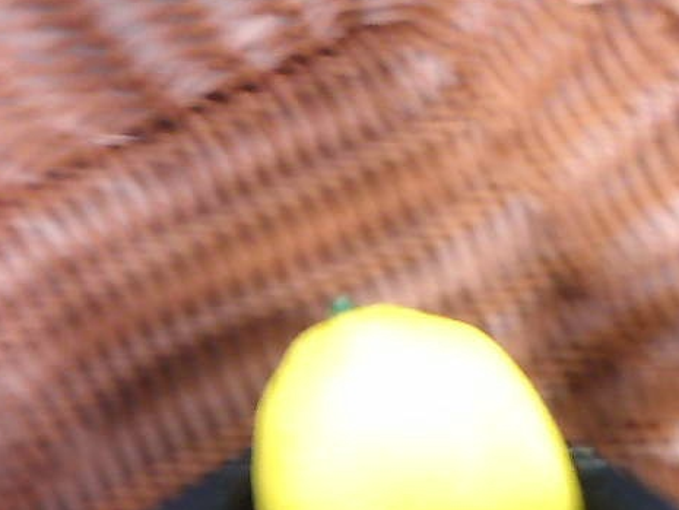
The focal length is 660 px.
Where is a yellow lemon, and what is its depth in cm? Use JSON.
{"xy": [418, 491], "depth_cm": 9.7}
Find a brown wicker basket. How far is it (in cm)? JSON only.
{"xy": [155, 199], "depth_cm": 15.8}
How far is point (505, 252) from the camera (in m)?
0.161
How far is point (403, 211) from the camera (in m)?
0.161
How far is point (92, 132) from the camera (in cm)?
15.5
